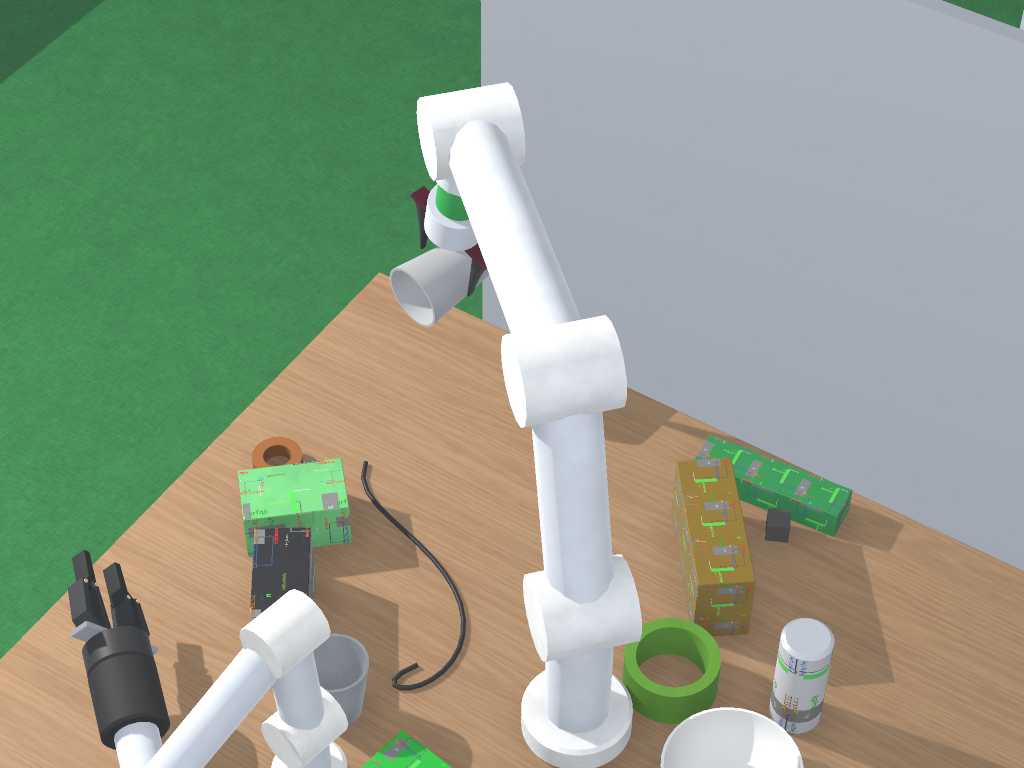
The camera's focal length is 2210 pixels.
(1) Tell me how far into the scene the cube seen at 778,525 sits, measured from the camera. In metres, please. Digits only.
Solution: 2.42
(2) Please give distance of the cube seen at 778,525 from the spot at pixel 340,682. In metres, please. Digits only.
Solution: 0.51
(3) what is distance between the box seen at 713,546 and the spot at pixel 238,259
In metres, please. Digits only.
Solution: 1.89
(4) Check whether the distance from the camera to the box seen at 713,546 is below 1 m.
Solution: No
